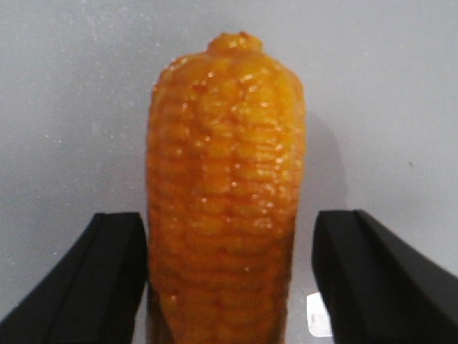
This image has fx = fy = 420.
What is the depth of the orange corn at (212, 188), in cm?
10.4
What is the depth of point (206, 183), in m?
0.096
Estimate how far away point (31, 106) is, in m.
0.150
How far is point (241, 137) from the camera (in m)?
0.095
